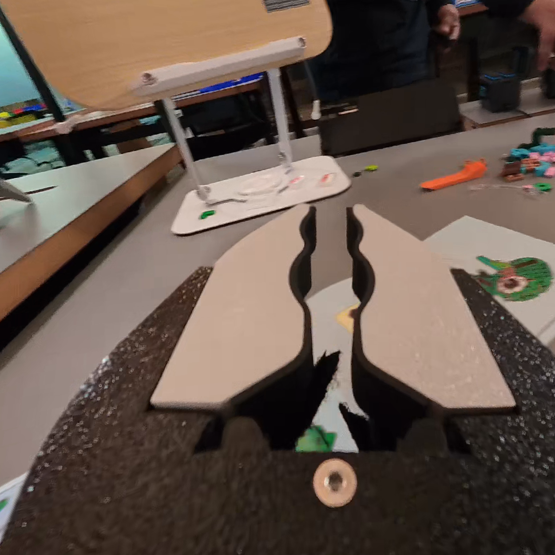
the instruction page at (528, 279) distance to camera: 23cm
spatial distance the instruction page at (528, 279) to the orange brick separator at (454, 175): 18cm
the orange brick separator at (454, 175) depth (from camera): 36cm
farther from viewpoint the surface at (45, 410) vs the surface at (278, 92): The surface at (278, 92)
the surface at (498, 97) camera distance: 51cm
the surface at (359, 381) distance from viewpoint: 8cm
